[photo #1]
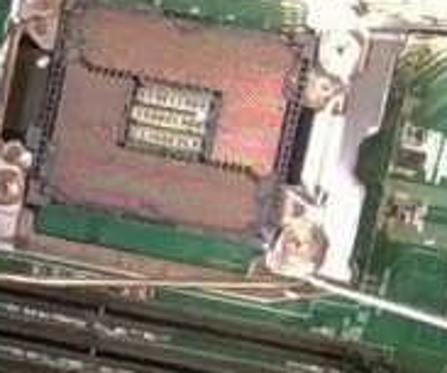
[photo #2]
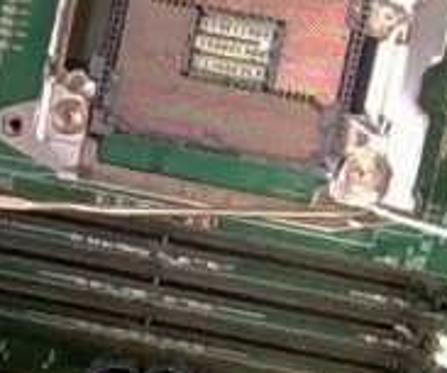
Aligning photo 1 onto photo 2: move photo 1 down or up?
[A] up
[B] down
[A] up
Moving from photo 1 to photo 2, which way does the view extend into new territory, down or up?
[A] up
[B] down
[B] down
